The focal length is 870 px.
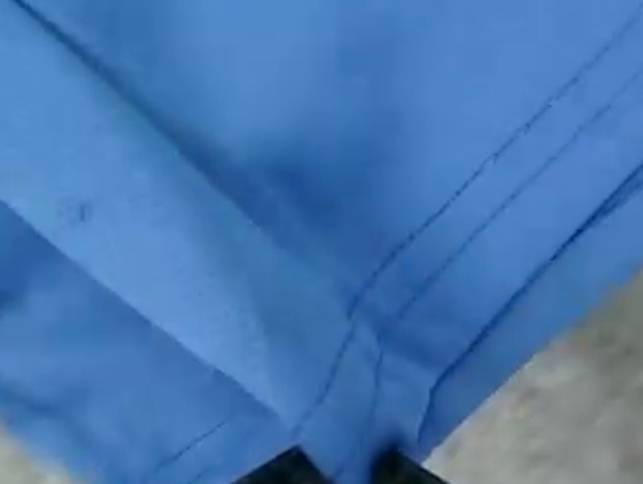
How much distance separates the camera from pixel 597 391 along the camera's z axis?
0.620 feet

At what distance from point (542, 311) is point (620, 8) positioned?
58 mm

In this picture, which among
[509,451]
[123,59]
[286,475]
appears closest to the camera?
[286,475]

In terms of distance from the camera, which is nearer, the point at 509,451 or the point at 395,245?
the point at 395,245

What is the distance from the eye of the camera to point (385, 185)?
0.551 ft

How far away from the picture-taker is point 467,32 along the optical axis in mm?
163

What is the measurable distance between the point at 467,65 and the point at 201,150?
2.03 inches

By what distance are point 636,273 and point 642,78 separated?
0.140 ft

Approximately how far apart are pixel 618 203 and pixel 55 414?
0.394 ft

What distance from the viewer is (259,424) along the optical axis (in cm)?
17.7

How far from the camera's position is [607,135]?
16.4cm

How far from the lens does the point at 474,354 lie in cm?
16.7

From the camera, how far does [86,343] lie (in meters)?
0.177

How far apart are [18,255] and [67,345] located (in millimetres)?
20

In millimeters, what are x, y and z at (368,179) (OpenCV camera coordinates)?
(9, -12, 168)

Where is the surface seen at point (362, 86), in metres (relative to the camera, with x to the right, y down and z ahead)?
(0.008, -0.029, 0.166)

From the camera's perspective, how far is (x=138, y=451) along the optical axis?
18.2cm

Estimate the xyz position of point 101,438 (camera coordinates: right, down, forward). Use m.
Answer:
(-0.045, 0.040, 0.182)

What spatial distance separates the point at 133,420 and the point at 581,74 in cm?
11.1

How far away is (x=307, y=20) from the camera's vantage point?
0.538ft

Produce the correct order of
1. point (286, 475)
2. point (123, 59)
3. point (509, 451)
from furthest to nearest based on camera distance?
point (509, 451), point (123, 59), point (286, 475)
